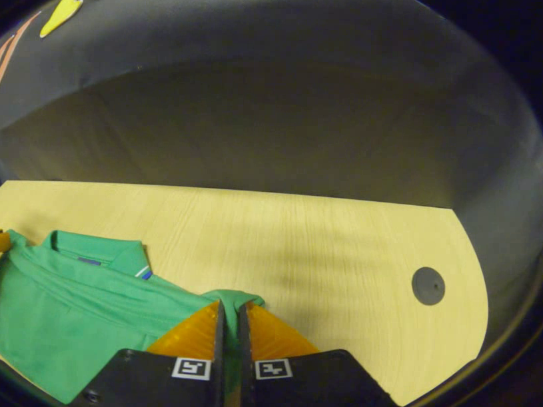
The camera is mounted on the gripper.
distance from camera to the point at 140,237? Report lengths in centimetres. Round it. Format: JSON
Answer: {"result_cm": 19}
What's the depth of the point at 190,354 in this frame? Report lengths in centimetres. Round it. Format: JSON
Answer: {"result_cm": 7}
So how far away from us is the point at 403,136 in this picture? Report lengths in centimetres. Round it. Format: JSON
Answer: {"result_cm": 17}
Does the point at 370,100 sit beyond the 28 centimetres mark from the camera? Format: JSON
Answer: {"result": false}
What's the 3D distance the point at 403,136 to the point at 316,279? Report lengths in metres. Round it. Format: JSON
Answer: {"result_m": 0.18}
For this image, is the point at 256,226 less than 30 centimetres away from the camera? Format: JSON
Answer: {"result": true}
